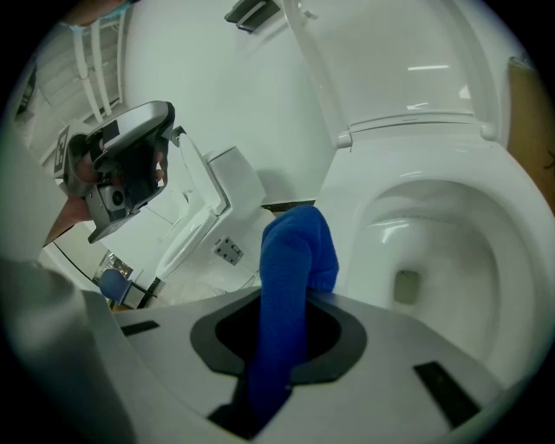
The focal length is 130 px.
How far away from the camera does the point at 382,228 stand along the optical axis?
10.03 inches

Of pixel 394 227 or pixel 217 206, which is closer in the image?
pixel 394 227

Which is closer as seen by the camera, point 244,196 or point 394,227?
point 394,227

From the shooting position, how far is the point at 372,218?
0.224 m

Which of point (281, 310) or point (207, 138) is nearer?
point (281, 310)

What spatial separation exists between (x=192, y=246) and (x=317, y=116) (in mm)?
732

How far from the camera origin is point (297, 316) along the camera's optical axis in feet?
0.232

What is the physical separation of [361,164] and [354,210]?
4.33 inches

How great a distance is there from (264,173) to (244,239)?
447 millimetres

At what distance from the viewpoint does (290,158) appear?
65.9 centimetres

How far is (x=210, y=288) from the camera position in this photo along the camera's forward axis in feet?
2.851

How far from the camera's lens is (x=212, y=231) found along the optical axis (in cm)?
53.5

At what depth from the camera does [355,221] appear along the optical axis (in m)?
0.146

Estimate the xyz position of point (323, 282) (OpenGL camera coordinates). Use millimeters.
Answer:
(37, -52, -105)

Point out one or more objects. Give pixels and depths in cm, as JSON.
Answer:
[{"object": "cloth", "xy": [290, 259], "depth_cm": 8.2}]

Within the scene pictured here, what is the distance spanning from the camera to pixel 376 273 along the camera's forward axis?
255 millimetres

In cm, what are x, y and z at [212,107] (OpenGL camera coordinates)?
(-41.1, 70.5, -59.5)

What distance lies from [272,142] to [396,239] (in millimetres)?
679
